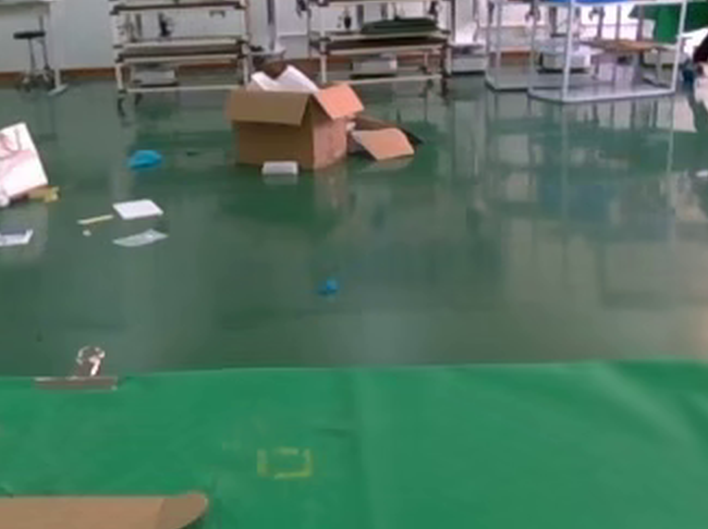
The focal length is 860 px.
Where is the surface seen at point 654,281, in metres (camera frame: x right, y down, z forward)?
(1.105, 0.061, 3.234)

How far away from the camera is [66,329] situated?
8.974 feet

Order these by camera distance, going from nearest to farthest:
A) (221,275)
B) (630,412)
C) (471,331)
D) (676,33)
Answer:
1. (630,412)
2. (471,331)
3. (221,275)
4. (676,33)

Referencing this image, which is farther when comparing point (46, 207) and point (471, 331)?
point (46, 207)

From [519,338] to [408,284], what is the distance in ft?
1.734

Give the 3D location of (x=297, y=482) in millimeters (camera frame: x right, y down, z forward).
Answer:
(-41, 154, 612)

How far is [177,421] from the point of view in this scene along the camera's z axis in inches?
27.22

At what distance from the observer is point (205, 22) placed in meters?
6.677

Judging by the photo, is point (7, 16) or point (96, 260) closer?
point (96, 260)

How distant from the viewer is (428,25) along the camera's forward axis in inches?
259.92

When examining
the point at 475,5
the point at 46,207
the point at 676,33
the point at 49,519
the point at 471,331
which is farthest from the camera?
the point at 475,5

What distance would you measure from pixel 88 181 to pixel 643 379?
4.029 m

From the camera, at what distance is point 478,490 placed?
0.601 metres

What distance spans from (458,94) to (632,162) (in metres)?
2.127

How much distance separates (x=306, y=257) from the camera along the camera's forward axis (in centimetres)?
339.9

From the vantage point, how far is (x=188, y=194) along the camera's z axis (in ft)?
13.635

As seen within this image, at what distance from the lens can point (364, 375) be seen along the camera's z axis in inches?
29.94

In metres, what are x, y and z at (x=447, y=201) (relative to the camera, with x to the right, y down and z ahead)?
(0.441, -0.304, 4.106)

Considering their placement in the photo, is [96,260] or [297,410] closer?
[297,410]

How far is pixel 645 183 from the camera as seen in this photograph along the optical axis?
4.429m

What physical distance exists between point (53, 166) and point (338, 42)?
2545mm

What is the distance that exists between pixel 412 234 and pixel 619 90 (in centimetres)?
352.6

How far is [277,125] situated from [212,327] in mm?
1710
